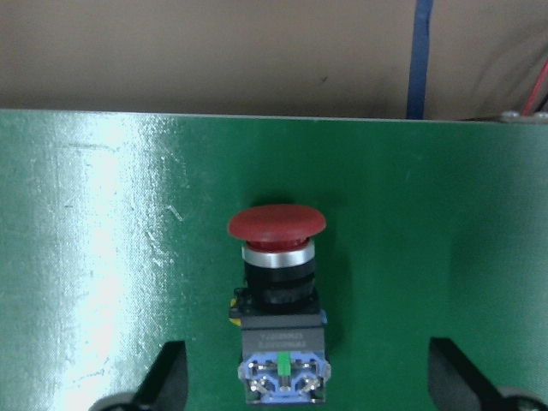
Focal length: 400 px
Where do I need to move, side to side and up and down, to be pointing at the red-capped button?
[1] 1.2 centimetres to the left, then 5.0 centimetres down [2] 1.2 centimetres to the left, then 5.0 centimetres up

2

